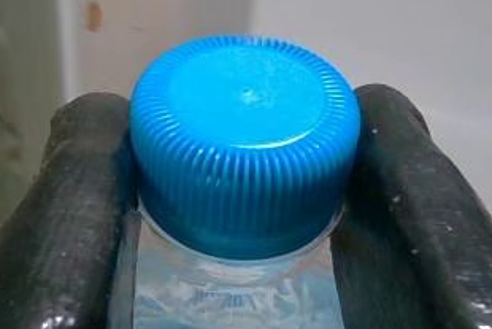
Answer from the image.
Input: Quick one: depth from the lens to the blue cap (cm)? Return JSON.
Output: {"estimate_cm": 8.0}
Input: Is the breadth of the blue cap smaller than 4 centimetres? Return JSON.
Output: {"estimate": true}
